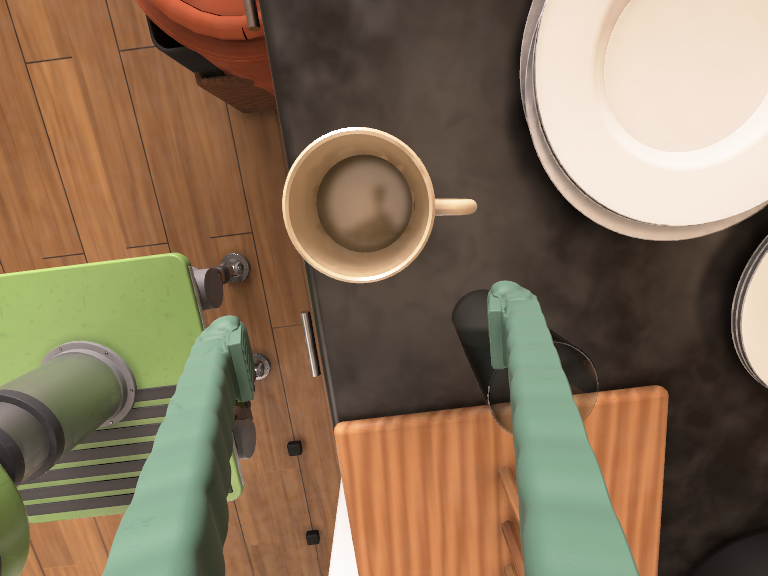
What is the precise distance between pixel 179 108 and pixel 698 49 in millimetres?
1267

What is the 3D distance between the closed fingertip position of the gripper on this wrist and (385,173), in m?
0.171

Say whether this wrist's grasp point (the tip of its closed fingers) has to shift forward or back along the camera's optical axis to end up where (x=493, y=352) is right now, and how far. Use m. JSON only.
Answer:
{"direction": "back", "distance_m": 0.037}

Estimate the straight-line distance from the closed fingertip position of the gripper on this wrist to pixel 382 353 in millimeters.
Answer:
165

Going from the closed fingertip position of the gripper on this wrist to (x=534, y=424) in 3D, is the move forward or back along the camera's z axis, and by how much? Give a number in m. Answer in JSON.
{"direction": "back", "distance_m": 0.130}

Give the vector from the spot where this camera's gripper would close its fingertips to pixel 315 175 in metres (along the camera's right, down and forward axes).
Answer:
(-0.046, -0.116, 0.074)

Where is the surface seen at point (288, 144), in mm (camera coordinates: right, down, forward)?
(-86, -130, 344)

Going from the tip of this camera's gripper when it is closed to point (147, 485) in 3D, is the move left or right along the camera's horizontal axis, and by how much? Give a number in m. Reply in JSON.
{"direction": "left", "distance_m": 0.052}

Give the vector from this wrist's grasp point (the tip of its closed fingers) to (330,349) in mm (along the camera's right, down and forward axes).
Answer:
(-46, 38, 158)

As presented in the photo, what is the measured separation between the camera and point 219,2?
0.675m

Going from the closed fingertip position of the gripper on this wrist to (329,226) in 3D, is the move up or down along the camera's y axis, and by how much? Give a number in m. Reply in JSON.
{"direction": "up", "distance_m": 0.082}

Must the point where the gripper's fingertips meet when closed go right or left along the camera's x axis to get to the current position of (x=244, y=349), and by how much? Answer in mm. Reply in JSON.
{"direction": "left", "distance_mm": 64}

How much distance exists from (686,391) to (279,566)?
5.667 feet

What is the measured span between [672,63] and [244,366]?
15.41 inches

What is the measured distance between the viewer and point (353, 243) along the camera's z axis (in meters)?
0.359

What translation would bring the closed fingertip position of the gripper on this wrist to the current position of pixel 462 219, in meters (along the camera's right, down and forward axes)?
(0.083, -0.090, 0.129)

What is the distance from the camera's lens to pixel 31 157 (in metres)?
1.181

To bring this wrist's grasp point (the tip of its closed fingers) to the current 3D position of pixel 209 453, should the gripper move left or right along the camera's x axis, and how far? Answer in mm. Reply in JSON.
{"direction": "left", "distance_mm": 42}

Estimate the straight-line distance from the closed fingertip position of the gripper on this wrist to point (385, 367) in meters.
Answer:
0.173

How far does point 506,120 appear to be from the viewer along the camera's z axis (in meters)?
0.341
